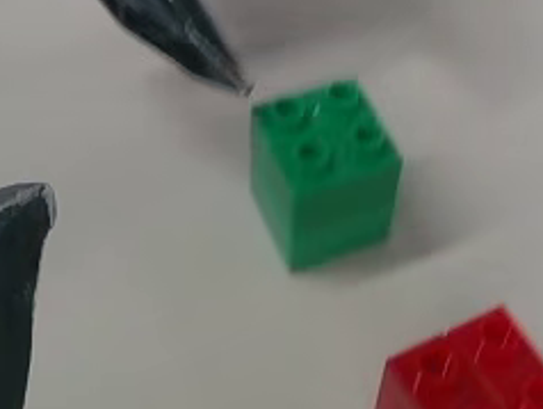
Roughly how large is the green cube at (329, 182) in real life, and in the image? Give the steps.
Actual size ≈ 4.7 cm
Opposite edges: (297, 93), (354, 250)
Size in pixels = √((354 - 297)² + (250 - 93)²) = 167 px
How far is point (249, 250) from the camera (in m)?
0.252
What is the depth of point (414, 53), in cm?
29.9
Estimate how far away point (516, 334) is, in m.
0.194
